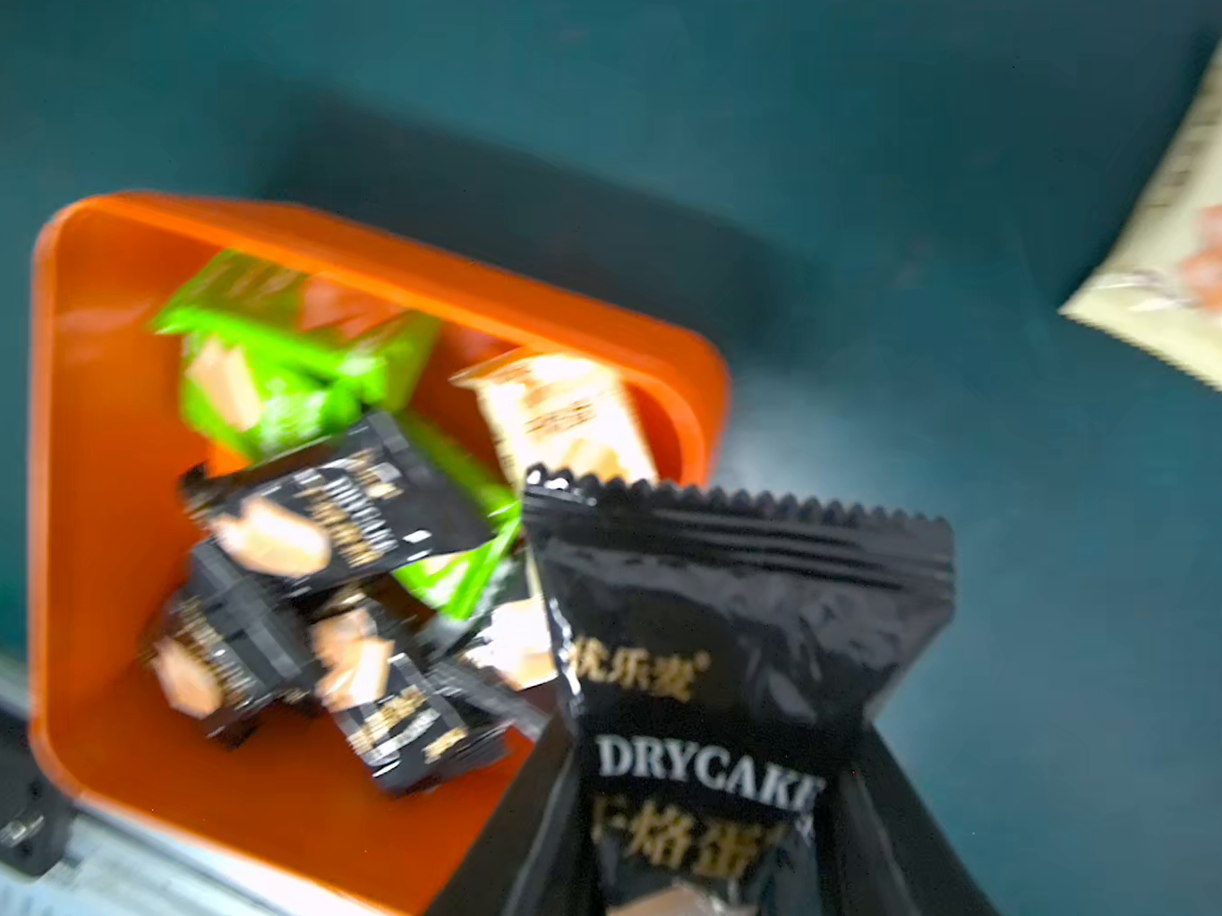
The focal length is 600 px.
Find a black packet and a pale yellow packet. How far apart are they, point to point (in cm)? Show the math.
Black packet: at (345, 510), depth ~ 18.1 cm
Pale yellow packet: at (553, 402), depth ~ 18.7 cm
Gap in the image plane ~ 6.9 cm
Depth gap = 18.7 - 18.1 = 0.6 cm
Straight-line distance = sqrt(gap in the image plane**2 + depth gap**2) = sqrt(6.9**2 + 0.6**2) = 6.9 cm
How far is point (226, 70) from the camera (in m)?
0.207
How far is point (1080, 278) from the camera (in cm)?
18.7
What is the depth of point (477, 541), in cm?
19.0
